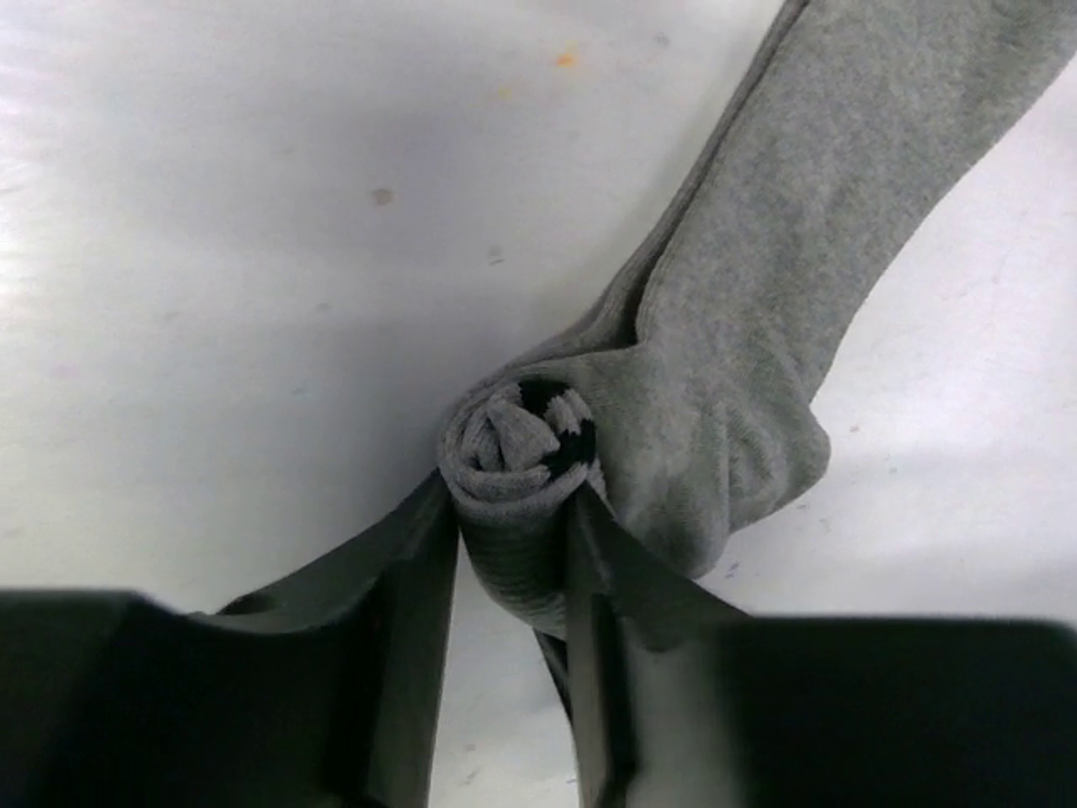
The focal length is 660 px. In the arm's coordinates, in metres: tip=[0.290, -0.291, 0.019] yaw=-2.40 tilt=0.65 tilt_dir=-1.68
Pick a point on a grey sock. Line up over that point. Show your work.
Grey sock: pixel (690, 374)
Spot straight below the gripper: (509, 486)
Gap right in the image ~ 0.050 m
Gap up in the image ~ 0.016 m
Image right, in the arm's axes = (cos(yaw), sin(yaw)) = (cos(-2.40), sin(-2.40)) = (-0.737, -0.675)
Image up, in the arm's axes = (-sin(yaw), cos(yaw)) = (0.675, -0.737)
Move = gap right * image right + gap up * image up = 0.050 * (-0.737, -0.675) + 0.016 * (0.675, -0.737) = (-0.026, -0.046) m
Goal = tip + move = (0.290, -0.291) + (-0.026, -0.046) = (0.264, -0.337) m
Length of the move = sqrt((-0.026)**2 + (-0.046)**2) = 0.053 m
Lined up to begin with (within 0.02 m)? 0.053 >= 0.02, so no
